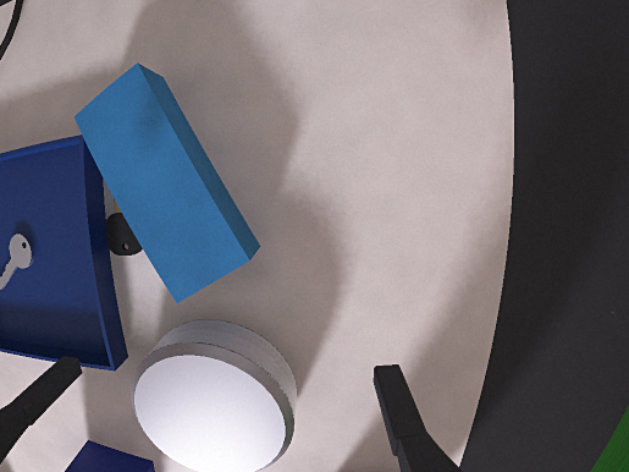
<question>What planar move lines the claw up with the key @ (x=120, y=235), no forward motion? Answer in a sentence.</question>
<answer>Adjust 0.065 m left and 0.037 m up.</answer>
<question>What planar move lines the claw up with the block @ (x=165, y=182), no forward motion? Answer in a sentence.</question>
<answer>Adjust 0.025 m left and 0.063 m up.</answer>
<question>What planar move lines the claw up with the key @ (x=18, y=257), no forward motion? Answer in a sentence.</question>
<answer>Adjust 0.144 m left and 0.027 m up.</answer>
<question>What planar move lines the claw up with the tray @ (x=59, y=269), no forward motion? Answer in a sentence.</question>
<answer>Adjust 0.112 m left and 0.018 m up.</answer>
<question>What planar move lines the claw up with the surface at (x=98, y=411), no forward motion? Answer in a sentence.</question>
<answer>Adjust 0.112 m left and 0.083 m down.</answer>
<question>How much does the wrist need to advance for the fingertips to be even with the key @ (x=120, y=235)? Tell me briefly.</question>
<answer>0.064 m from the fingertips.</answer>
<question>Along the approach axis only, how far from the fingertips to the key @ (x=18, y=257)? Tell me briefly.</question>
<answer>Something like 0.061 m.</answer>
